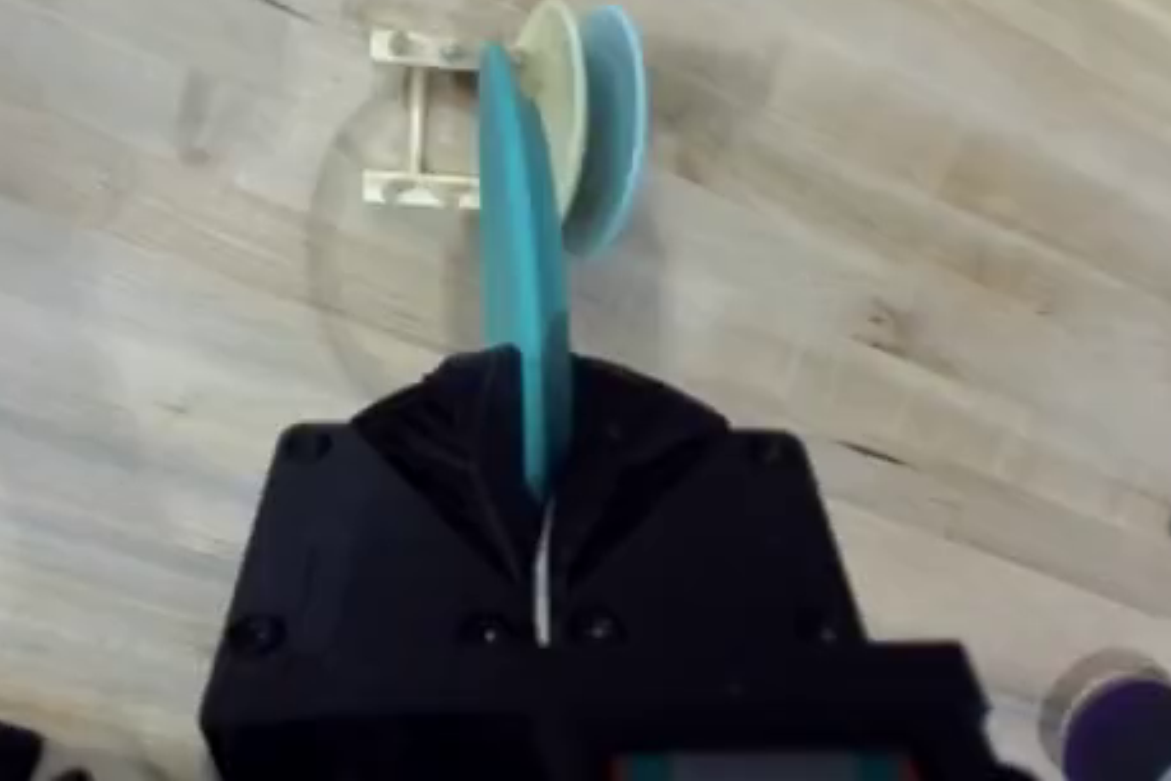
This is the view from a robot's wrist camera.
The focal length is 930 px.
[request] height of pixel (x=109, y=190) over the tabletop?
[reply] Its height is 0.0 cm.
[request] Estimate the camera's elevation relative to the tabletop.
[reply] It's 48.4 cm up.
